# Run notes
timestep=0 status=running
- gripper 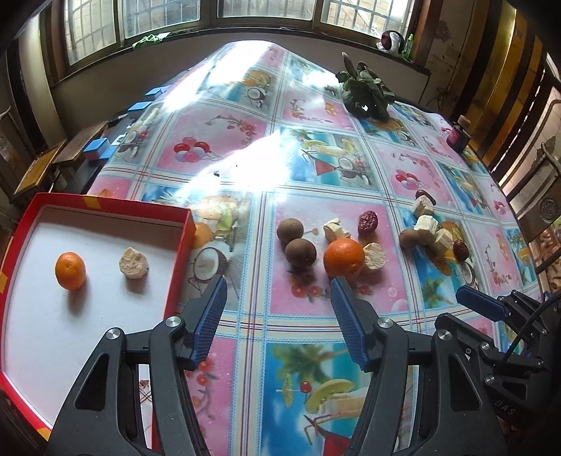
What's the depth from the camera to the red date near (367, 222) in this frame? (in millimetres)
around 198mm

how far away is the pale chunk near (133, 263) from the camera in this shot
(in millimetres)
around 145mm

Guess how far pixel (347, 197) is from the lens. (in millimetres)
around 234mm

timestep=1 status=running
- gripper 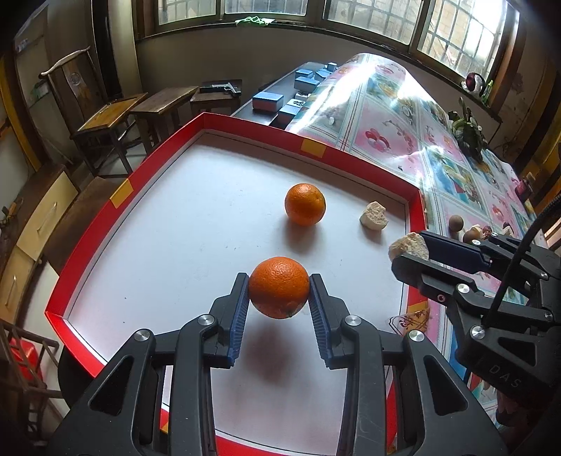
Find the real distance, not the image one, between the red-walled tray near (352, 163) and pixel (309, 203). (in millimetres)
around 88mm

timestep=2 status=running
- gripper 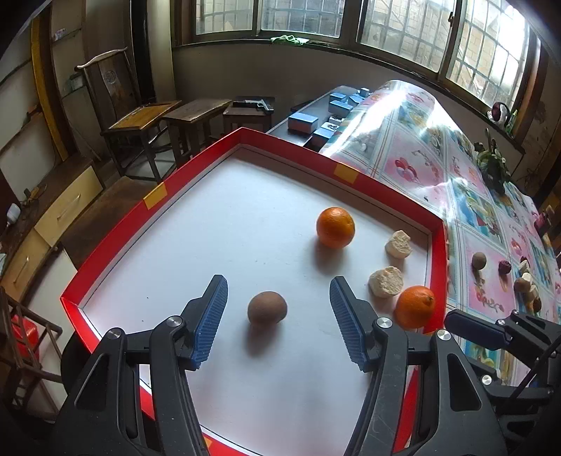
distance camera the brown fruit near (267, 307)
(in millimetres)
around 123mm

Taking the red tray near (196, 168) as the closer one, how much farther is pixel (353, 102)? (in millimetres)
around 180mm

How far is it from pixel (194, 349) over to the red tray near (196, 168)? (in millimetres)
around 178mm

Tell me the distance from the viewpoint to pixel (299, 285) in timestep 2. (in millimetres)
around 157mm

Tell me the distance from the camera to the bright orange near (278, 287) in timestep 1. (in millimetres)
around 102mm

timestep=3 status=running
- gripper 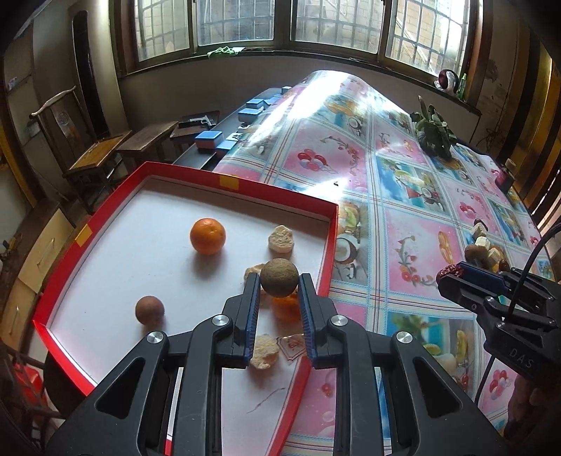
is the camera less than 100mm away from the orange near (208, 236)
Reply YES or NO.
NO

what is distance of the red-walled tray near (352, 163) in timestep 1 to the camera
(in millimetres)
around 208mm

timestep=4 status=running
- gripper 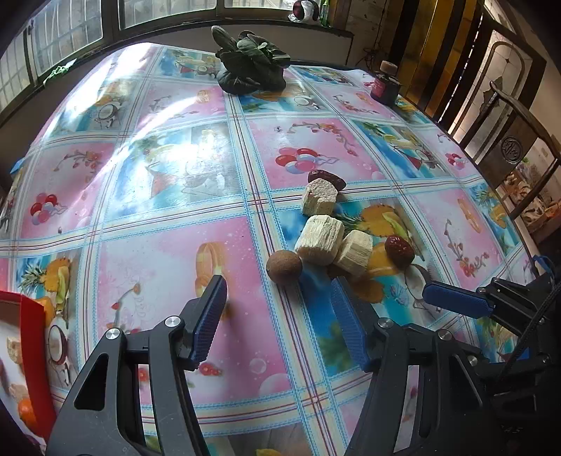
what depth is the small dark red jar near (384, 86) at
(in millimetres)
around 323mm

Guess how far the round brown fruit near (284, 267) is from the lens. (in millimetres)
around 124mm

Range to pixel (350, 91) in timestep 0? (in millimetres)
around 362mm

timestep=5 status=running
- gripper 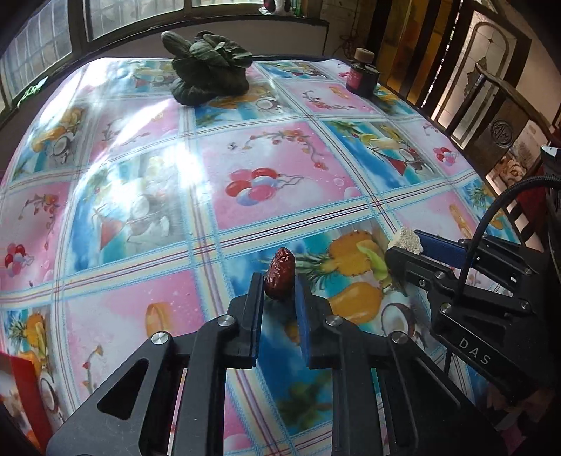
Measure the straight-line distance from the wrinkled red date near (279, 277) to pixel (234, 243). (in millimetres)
around 47mm

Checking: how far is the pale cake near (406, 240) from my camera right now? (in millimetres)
around 143mm

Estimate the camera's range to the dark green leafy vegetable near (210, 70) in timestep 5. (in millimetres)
around 236mm

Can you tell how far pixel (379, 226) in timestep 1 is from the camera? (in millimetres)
around 181mm

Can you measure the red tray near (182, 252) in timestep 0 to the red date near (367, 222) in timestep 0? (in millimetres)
around 168mm

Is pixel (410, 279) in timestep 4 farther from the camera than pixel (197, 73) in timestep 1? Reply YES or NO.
NO

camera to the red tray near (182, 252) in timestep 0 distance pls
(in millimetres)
around 152mm

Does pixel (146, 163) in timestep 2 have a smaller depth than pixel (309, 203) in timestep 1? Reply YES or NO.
NO

